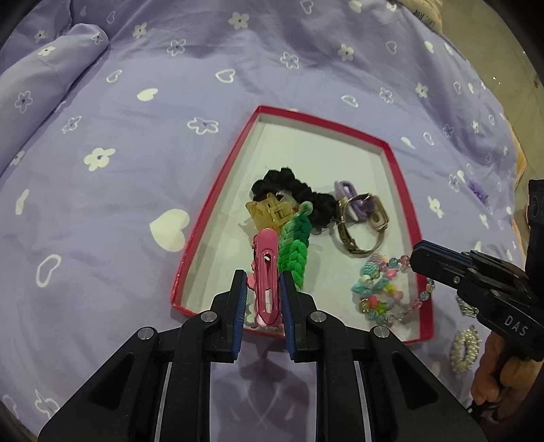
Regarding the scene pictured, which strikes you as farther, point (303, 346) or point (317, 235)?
point (317, 235)

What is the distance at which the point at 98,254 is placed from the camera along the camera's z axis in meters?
0.14

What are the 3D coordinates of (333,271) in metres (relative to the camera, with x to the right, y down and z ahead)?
(0.063, 0.042, 0.175)

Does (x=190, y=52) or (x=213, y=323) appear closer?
(x=213, y=323)

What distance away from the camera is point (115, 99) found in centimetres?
24.7

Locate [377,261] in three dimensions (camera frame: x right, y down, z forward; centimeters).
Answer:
(10.7, 3.6, 17.3)

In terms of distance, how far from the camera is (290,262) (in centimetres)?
12.8

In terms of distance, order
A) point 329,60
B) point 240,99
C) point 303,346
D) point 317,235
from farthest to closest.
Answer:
point 329,60
point 240,99
point 317,235
point 303,346

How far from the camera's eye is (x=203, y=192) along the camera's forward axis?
7.68 inches

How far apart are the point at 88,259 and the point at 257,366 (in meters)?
0.16

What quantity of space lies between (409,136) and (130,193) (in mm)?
499

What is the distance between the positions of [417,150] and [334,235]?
1.028 ft

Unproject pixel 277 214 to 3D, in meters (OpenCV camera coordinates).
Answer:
(0.012, -0.008, 0.165)

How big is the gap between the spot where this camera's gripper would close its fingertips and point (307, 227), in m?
0.05

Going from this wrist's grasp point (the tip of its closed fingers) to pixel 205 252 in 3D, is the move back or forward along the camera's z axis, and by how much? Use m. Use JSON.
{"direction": "forward", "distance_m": 0.033}

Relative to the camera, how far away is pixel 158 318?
129mm

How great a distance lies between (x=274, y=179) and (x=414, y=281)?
180 millimetres

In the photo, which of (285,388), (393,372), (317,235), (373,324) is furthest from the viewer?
(317,235)

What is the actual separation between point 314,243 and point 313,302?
0.10 m

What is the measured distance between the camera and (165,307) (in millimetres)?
135

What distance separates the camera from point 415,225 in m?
0.19

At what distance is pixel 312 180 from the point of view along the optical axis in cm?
23.5

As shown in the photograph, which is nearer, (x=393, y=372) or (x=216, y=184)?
(x=393, y=372)

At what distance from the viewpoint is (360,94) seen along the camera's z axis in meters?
0.35

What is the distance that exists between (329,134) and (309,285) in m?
0.23

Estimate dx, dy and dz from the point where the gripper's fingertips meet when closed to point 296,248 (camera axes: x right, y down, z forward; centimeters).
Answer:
(2.2, -1.9, 0.4)

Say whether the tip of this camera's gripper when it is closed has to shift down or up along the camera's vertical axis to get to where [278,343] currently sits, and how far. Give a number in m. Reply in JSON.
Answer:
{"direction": "down", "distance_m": 0.052}
